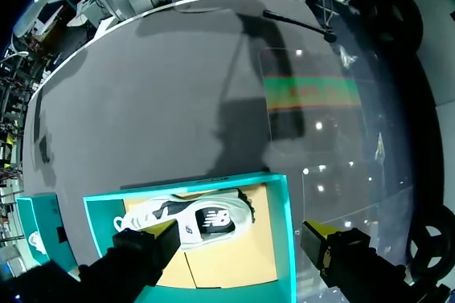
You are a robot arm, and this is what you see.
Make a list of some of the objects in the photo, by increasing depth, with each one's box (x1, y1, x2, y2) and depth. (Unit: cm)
1. white sneaker: [113, 189, 254, 251], 30.7 cm
2. clear plastic sheet: [260, 48, 363, 155], 38.7 cm
3. clear plastic sheet: [302, 162, 381, 230], 38.8 cm

